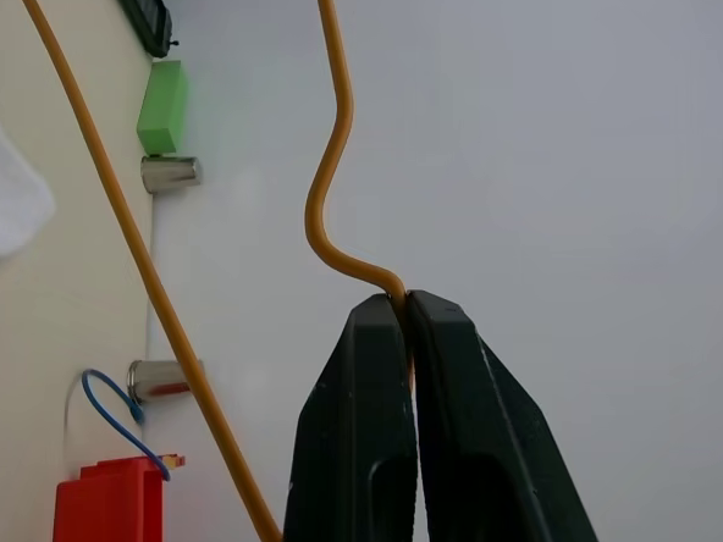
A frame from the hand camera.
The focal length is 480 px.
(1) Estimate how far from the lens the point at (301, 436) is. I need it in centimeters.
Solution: Roughly 6.5cm
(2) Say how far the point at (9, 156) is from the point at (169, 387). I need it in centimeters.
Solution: Roughly 32.6cm
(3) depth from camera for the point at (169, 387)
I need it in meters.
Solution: Roughly 0.599m
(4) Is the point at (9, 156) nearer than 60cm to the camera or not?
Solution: Yes
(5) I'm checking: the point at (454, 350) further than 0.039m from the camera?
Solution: Yes
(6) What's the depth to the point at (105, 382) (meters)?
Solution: Roughly 0.525m
